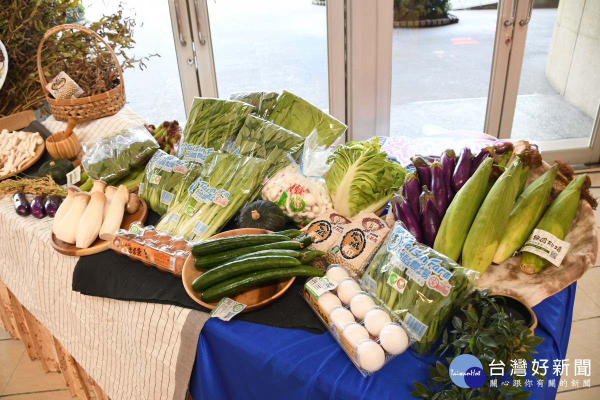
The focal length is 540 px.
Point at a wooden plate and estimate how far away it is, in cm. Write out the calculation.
Pixel: (245, 295)
Edges: (182, 270), (285, 290)
Apparent span = √((285 - 182)² + (290 - 270)²) = 105 px
Real span ≈ 24.6 cm
Depth = focal length × real span / apparent span = 540 × 24.6 / 105 = 126.5 cm
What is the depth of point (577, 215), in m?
1.194
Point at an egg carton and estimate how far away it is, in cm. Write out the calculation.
Pixel: (357, 319)
Edges: (317, 278), (392, 357)
Apparent span = √((392 - 317)² + (357 - 278)²) = 109 px
Real span ≈ 22.3 cm
Depth = focal length × real span / apparent span = 540 × 22.3 / 109 = 110.5 cm
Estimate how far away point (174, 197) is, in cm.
157.6
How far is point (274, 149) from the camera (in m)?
1.607
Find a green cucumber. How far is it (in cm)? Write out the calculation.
Pixel: (255, 280)
Edges: (200, 296), (318, 270)
Apparent span = √((318 - 200)² + (296 - 270)²) = 121 px
Real span ≈ 26.8 cm
Depth = focal length × real span / apparent span = 540 × 26.8 / 121 = 119.6 cm
